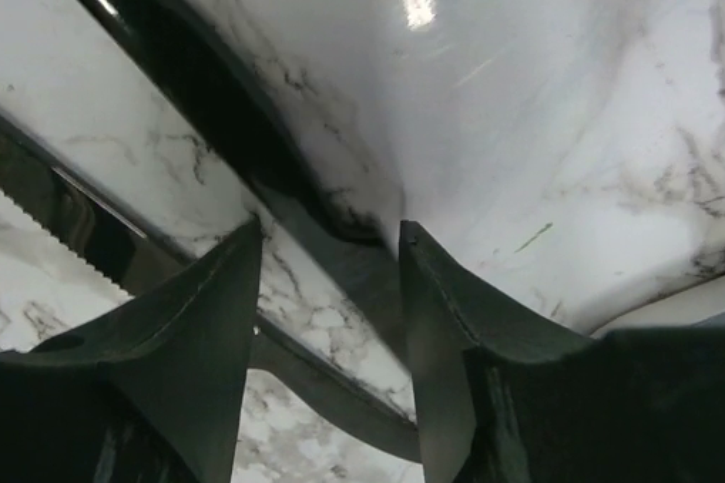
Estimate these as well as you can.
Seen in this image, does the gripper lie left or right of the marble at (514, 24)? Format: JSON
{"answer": "left"}
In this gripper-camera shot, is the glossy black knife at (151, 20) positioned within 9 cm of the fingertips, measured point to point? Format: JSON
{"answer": true}
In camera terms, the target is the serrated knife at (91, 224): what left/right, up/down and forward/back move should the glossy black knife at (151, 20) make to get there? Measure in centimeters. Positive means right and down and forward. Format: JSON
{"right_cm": -2.5, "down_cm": 4.5, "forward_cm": 2.8}
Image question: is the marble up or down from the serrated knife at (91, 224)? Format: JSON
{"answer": "up"}
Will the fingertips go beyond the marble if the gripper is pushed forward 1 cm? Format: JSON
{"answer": false}
